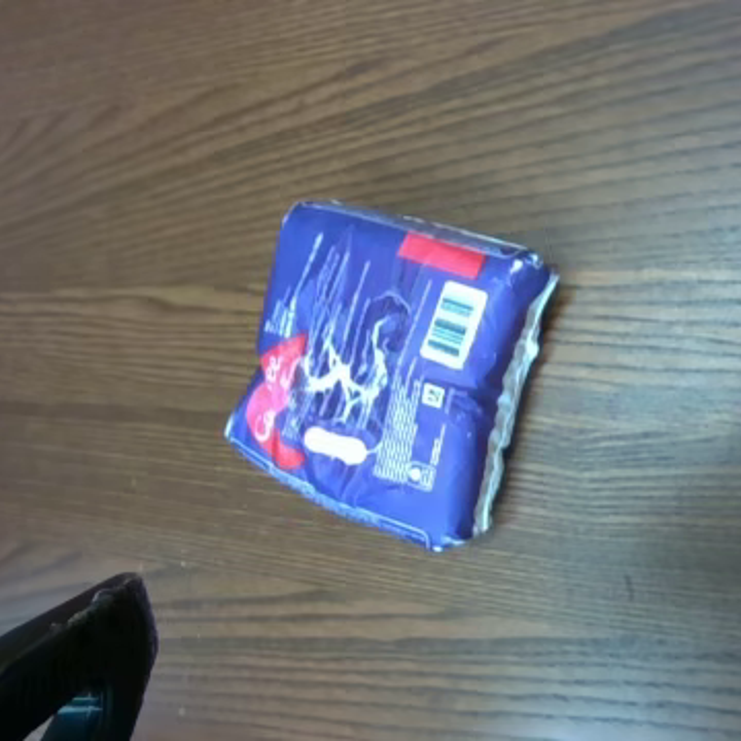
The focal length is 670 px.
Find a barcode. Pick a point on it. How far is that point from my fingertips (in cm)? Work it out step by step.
Where the fingertips would meet: pixel (470, 612), depth: about 9.5 cm
Barcode: pixel (462, 301), depth: about 27.4 cm
Forward = object depth - fingertip depth = 27.4 - 9.5 = 17.9 cm
Right of the fingertips: about -0.4 cm
Down from the fingertips: about -6.2 cm
Total distance = sqrt(forward^2 + right^2 + down^2) = sqrt(17.9^2 + (-0.4)^2 + (-6.2)^2) = 18.9 cm
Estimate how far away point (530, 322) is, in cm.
28.8
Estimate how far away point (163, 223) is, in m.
0.41
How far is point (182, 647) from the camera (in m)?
0.39
